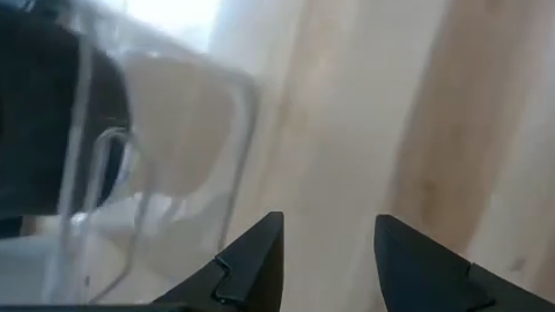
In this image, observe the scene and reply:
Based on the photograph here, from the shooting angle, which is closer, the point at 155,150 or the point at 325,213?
the point at 325,213

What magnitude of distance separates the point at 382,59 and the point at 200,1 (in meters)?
0.13

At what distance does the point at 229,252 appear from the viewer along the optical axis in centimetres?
8.0

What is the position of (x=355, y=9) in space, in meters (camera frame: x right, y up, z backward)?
(0.041, 0.076, -0.194)

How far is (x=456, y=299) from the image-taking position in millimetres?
59

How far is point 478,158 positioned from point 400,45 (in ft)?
0.21

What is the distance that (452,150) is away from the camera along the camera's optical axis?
16.4 cm

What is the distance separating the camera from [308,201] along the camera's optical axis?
0.20 metres

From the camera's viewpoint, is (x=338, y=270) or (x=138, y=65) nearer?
(x=338, y=270)

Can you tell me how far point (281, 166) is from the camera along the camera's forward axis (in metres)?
0.21

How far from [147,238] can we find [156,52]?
0.13 m

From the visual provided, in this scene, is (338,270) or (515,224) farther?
(338,270)

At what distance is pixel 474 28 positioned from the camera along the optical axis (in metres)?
0.16

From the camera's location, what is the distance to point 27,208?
25.7cm

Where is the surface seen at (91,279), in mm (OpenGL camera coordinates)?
(-144, -96, -298)

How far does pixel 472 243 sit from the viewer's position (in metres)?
0.16

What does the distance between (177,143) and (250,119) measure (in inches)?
2.38
